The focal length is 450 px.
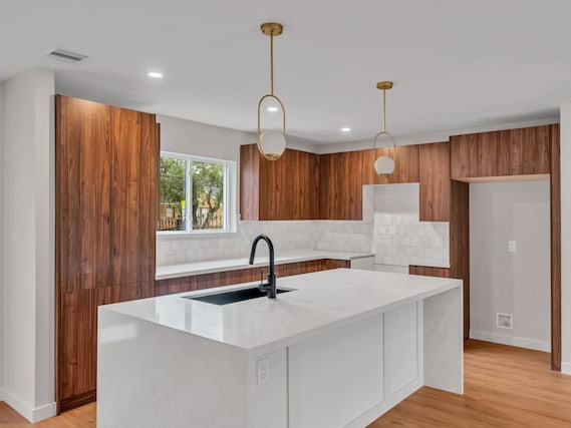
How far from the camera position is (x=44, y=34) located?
255 cm

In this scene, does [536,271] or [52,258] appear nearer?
[52,258]

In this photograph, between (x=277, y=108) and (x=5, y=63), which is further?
(x=277, y=108)

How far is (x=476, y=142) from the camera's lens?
4.67m

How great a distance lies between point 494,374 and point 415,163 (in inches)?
94.7

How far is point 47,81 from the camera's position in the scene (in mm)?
3194

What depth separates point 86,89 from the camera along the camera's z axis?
363 centimetres

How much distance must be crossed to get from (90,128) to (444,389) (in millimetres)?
3416

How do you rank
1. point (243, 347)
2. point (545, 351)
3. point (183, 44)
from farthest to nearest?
point (545, 351)
point (183, 44)
point (243, 347)

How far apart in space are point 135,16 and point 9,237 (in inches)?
83.5

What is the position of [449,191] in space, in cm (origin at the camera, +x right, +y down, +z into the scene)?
(181, -24, 497)

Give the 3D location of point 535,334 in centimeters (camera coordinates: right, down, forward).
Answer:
(272, 131, 488)

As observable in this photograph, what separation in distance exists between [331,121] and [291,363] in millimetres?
3042

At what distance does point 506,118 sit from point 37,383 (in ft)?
15.5

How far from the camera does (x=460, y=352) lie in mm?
3558

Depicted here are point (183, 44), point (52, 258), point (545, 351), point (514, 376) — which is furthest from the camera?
point (545, 351)

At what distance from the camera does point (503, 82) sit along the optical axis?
11.0 feet

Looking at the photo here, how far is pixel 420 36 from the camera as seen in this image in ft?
8.17

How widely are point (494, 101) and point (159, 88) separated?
2.83 meters

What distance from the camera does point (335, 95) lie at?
3.77 meters

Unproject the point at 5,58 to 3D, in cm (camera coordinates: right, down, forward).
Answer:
(-180, -100, 296)

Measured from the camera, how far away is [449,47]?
2.65 metres

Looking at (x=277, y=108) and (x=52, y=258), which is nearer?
(x=52, y=258)
